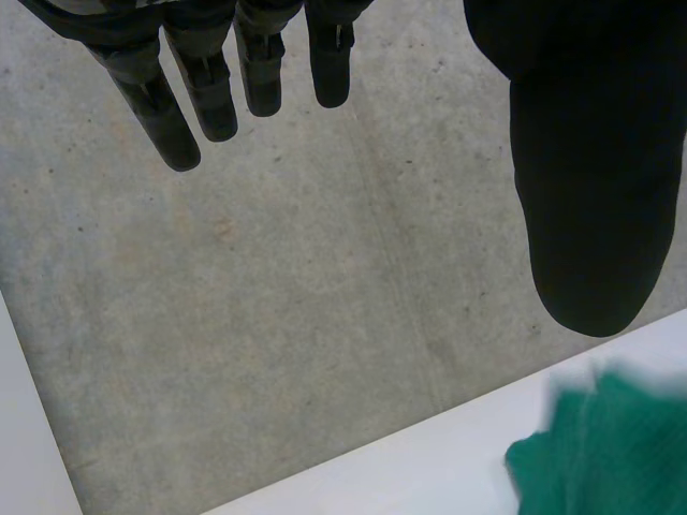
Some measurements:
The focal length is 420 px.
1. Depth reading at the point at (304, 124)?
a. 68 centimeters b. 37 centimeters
a.
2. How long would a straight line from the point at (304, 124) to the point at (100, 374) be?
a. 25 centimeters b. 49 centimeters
b.
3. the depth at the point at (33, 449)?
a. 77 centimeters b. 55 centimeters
b.
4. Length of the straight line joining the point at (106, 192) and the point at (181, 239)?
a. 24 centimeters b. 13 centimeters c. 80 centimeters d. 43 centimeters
b.
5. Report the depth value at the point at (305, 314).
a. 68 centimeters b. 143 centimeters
a.
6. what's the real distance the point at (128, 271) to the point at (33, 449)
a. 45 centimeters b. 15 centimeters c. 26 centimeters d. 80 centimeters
c.
